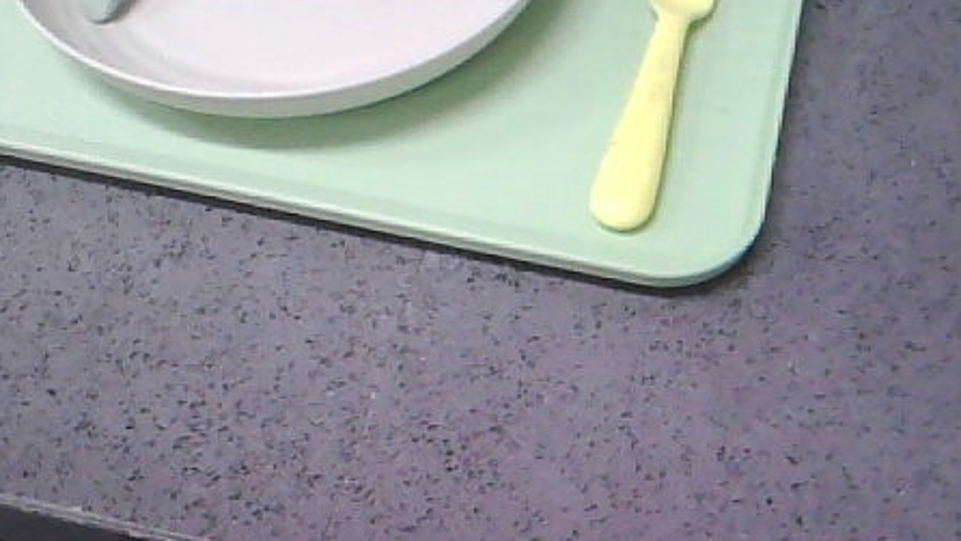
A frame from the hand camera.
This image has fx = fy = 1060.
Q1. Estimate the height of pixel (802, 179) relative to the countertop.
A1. 0.0 cm

